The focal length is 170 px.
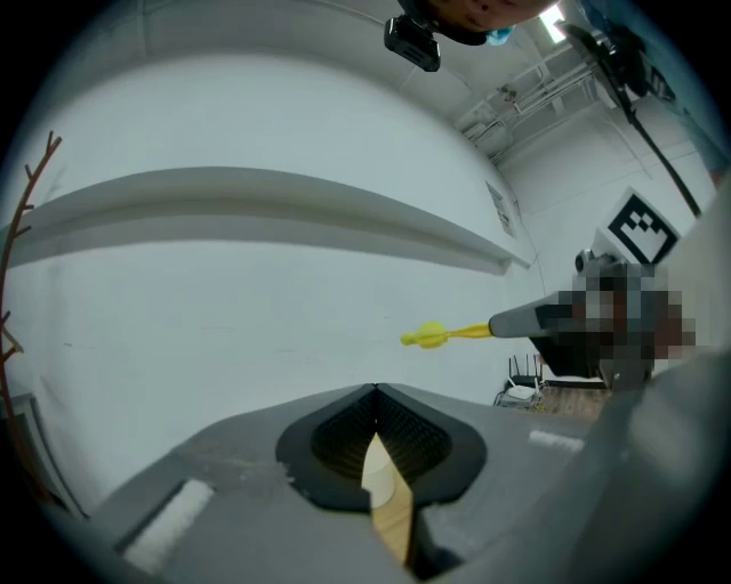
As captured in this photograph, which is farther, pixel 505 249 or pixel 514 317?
pixel 505 249

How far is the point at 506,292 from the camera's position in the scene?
1262mm

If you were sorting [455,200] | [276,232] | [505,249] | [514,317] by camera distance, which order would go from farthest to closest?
[505,249]
[455,200]
[276,232]
[514,317]

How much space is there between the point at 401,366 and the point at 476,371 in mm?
615

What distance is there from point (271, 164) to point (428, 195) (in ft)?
1.991

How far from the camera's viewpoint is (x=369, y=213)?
633 mm

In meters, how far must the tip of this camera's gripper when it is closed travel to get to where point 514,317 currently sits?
0.128

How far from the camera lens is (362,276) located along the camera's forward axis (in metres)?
0.629

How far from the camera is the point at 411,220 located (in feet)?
2.269

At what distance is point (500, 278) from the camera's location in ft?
4.039

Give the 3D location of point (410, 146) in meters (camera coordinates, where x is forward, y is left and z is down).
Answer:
(0.695, -0.210, -0.750)

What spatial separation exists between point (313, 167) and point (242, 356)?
0.591 meters

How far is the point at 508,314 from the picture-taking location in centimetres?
13.3

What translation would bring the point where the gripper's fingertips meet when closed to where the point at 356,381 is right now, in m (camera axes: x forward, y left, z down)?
(0.454, 0.050, 0.251)

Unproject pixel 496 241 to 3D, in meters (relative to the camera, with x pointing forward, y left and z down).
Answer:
(0.946, -0.829, -0.351)

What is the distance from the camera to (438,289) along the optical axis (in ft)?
2.674

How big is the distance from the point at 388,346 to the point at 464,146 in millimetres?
1772

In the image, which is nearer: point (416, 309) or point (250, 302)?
point (250, 302)

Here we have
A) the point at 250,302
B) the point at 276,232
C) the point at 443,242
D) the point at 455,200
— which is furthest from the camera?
the point at 443,242

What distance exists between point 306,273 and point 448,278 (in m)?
0.705

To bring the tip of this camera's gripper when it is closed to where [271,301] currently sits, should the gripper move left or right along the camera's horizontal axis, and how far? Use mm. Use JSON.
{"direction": "left", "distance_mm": 298}

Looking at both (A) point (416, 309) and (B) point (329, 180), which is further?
(A) point (416, 309)

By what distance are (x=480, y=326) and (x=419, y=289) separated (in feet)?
1.992

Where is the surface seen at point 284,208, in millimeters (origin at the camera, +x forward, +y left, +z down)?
(521, 288, -300)

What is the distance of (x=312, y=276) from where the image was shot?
1.779 feet

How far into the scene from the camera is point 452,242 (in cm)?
91.9

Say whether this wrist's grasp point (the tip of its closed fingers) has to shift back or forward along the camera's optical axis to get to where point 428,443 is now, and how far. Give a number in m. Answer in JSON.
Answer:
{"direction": "back", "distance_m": 0.049}
